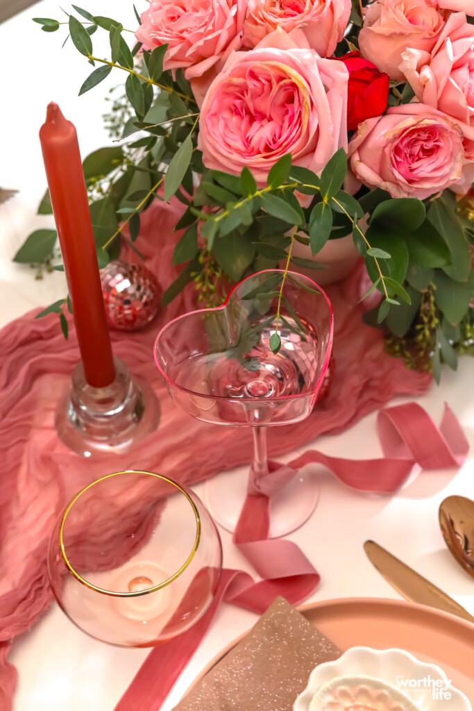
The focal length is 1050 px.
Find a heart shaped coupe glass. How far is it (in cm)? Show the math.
Pixel: (253, 376)
Endpoints: (232, 530), (255, 273)
Span in the image = √((255 - 232)² + (530 - 273)²) = 258 px
Actual span ≈ 14.7 cm
Distance = focal length × actual span / span in the image = 1050 × 14.7 / 258 = 59.8 cm
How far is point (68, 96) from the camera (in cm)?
90.5
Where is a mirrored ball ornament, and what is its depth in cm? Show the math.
Pixel: (129, 295)
Endpoints: (120, 260), (139, 330)
Span in the image = √((139 - 120)² + (330 - 260)²) = 73 px
Actual span ≈ 5.0 cm
Distance = focal length × actual span / span in the image = 1050 × 5.0 / 73 = 71.9 cm
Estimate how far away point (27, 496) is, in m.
0.673
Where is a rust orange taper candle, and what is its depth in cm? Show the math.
Pixel: (76, 245)
Endpoints: (53, 102), (101, 386)
Span in the image = √((101 - 53)² + (386 - 102)²) = 288 px
Actual span ≈ 16.2 cm
Distance = focal length × actual span / span in the image = 1050 × 16.2 / 288 = 59.1 cm
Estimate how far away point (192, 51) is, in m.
0.564
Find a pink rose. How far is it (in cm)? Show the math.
Pixel: (273, 110)
Endpoints: (198, 144), (348, 77)
Span in the image = √((348 - 198)² + (144 - 77)²) = 164 px
Actual span ≈ 8.7 cm
Distance = focal length × actual span / span in the image = 1050 × 8.7 / 164 = 55.7 cm
